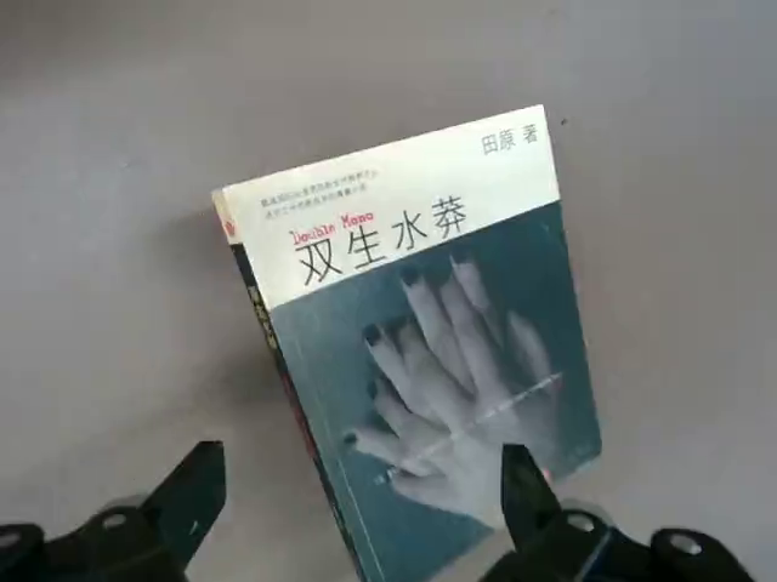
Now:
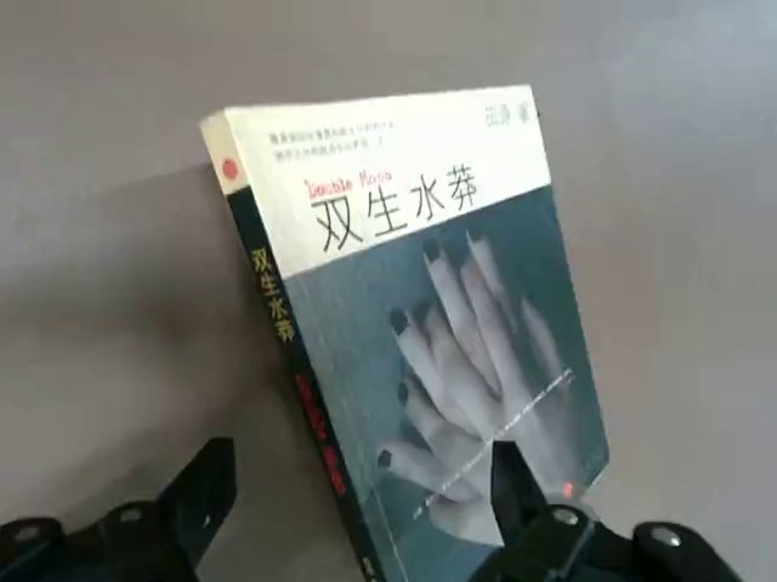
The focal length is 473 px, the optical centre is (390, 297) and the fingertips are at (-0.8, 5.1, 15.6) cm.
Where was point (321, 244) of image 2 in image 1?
[303, 279]
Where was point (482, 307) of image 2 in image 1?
[461, 319]
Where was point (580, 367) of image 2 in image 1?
[574, 371]
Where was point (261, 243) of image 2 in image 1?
[252, 282]
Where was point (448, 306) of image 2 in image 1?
[423, 320]
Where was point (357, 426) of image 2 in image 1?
[327, 415]
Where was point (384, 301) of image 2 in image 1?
[359, 319]
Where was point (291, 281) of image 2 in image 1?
[275, 310]
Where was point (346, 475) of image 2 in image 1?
[316, 449]
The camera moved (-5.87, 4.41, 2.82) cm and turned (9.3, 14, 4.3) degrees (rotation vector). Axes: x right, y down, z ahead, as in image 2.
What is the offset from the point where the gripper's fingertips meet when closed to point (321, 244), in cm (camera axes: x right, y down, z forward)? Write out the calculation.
Match in image 1: (303, 279)
Lens distortion: small
With the camera's turn undone = (303, 279) rotated by (-9.3, -14, -4.3) degrees = (176, 370)
Shift in x = 176 - 321 = -145 px
Pixels from centre = 176 - 390 = -214 px
Depth = (focal length · move right - pixels from centre · move ahead) / shift = (473 · (-5.87) - (-214) · 2.82) / (-145) = (-2776.51 - (-603.48)) / (-145) = -2173.03 / (-145) = 15.0 cm
Right of the camera = (x - centre x) · depth / focal length = (321 - 390) · 15.0 / 473 = -2.2 cm
Down from the camera = (y - centre y) · depth / focal length = (244 - 297) · 15.0 / 473 = -1.7 cm
Offset = (right, down, depth) - fingertips = (-2.2, -1.7, 15.0) - (-0.8, 5.1, 15.6) = (-1.4, -6.8, -0.6) cm
Between the fingers? no
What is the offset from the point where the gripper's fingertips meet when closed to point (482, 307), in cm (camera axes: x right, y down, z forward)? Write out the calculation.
Match in image 1: (461, 319)
Lens distortion: small
With the camera's turn undone = (461, 319) rotated by (-9.3, -14, -4.3) degrees = (349, 396)
Shift in x = 349 - 482 = -133 px
Pixels from centre = 349 - 390 = -41 px
Depth = (focal length · move right - pixels from centre · move ahead) / shift = (473 · (-5.87) - (-41) · 2.82) / (-133) = (-2776.51 - (-115.62)) / (-133) = -2660.89 / (-133) = 20.0 cm
Right of the camera = (x - centre x) · depth / focal length = (482 - 390) · 20.0 / 473 = 3.9 cm
Down from the camera = (y - centre y) · depth / focal length = (307 - 297) · 20.0 / 473 = 0.4 cm
Offset = (right, down, depth) - fingertips = (3.9, 0.4, 20.0) - (-0.8, 5.1, 15.6) = (4.7, -4.7, 4.4) cm
Between the fingers? no
